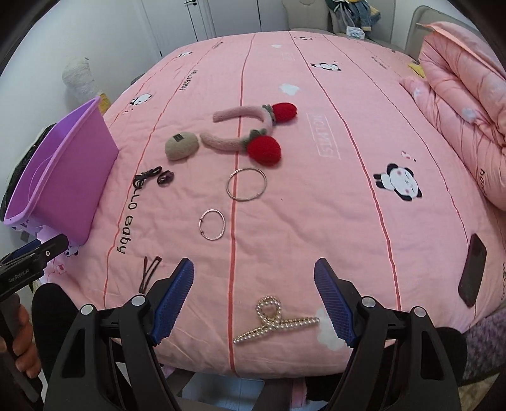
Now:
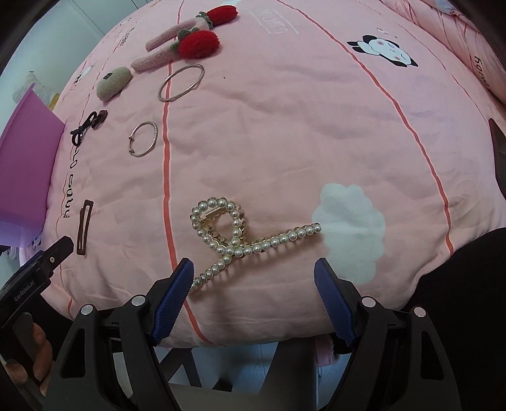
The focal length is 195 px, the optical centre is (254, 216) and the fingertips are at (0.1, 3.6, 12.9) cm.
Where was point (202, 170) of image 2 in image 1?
[257, 271]
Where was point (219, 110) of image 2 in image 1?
[275, 229]
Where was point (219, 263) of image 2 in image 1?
[260, 328]
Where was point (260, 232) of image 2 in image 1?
[286, 315]
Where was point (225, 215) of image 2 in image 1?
[272, 305]
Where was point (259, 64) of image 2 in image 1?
[308, 193]
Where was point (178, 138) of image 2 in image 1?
[243, 240]
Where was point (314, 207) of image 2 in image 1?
[318, 308]
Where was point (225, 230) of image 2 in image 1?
[267, 310]
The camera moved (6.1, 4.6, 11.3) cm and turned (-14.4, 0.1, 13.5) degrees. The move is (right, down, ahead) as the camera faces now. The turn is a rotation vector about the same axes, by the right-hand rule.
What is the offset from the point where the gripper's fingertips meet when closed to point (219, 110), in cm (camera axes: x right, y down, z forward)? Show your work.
In image 1: (275, 229)
Lens distortion: too large to triangulate
Depth by eye ≈ 17.4 cm
Right of the camera ≈ -3.6 cm
Down from the camera ≈ -10.7 cm
From the fingertips = (right, down, depth) - fingertips = (-3.6, -10.7, 17.4) - (0.1, 3.6, 12.9) = (-3.7, -14.3, 4.5) cm
Is that point where the fingertips would close? no
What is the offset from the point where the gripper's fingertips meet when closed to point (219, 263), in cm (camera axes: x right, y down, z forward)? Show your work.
In image 1: (260, 328)
Lens distortion: too large to triangulate
Depth by eye ≈ 13.4 cm
Right of the camera ≈ -2.4 cm
Down from the camera ≈ 3.4 cm
From the fingertips = (right, down, depth) - fingertips = (-2.4, 3.4, 13.4) - (0.1, 3.6, 12.9) = (-2.5, -0.2, 0.5) cm
Is that point where the fingertips would close? maybe
